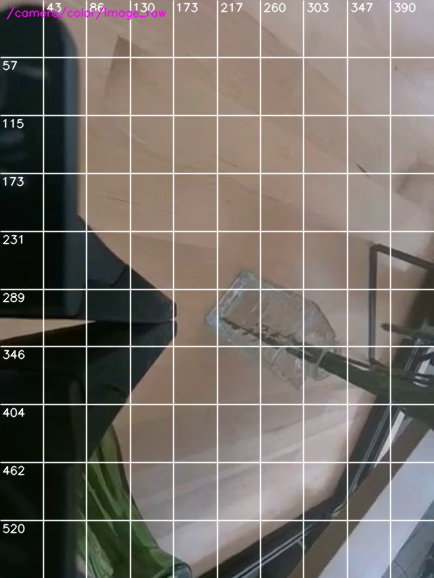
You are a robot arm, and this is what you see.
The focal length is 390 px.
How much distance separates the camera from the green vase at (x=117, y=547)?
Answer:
16.4 cm
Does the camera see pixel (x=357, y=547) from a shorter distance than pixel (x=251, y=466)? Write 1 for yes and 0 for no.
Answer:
1
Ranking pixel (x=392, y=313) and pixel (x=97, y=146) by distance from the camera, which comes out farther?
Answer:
pixel (x=392, y=313)
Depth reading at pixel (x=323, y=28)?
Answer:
25.7 cm
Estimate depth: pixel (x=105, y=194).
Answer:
20.8 cm
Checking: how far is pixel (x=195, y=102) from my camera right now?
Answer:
22.0 cm
